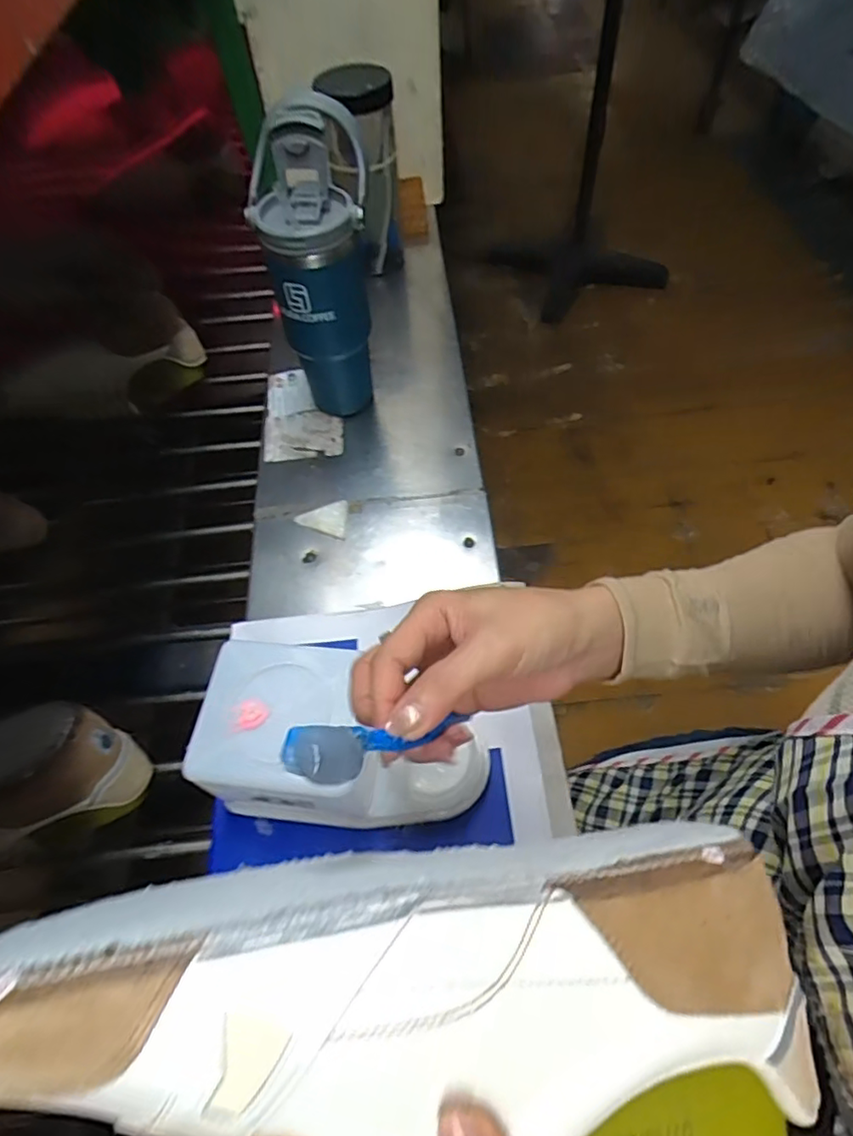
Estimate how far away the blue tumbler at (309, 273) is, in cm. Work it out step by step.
Edges: (311, 91), (321, 411)
Real size ≈ 31.8 cm
Size in the image = √((321 - 311)² + (411 - 91)²) = 320 px
Focal length ≈ 590 px
Distance = focal length × real size / size in the image = 590 × 31.8 / 320 = 58.6 cm
